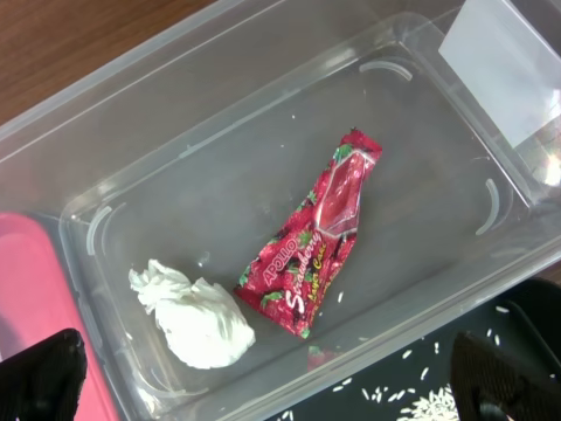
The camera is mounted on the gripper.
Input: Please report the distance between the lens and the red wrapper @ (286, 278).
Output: 0.245 metres
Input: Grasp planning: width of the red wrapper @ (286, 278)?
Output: 0.044 metres
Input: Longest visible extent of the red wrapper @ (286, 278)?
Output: 0.134 metres
